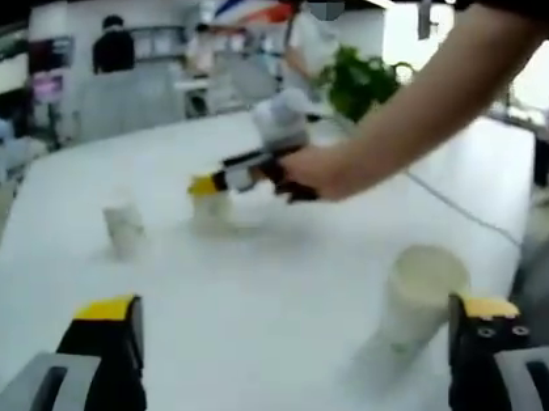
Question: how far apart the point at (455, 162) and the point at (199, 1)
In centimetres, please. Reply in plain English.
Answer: A straight line from the point at (455, 162) to the point at (199, 1) would be 519.1 cm long.

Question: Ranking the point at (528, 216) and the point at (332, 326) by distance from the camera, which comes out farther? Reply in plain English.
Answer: As for the point at (528, 216) and the point at (332, 326), the farther away is the point at (528, 216).

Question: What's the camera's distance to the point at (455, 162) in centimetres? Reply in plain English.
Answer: Relative to the camera, the point at (455, 162) sits at a depth of 69.2 cm.

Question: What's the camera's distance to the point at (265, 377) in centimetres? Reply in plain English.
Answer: The camera is separated from the point at (265, 377) by 22.3 cm.

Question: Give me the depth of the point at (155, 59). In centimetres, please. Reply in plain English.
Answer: From the viewpoint of this photo, the point at (155, 59) is 397.4 cm away.

